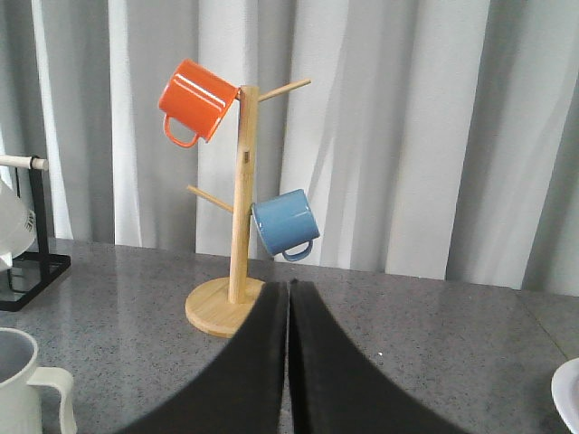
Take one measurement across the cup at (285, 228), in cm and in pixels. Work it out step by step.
Real size: about 6.7 cm
Endpoints: (260, 237), (314, 219)
Apparent size = sqrt((314 - 260)^2 + (237 - 219)^2) = 57 px
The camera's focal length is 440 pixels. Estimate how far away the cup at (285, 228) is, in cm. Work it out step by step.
Depth = focal length * real size / apparent size = 440 * 6.7 / 57 = 51.7 cm
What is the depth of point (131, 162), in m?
0.678
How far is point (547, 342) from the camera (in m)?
0.585
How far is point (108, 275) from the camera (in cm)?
64.8
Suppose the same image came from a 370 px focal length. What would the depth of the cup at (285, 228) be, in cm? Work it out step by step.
Depth = focal length * real size / apparent size = 370 * 6.7 / 57 = 43.5 cm
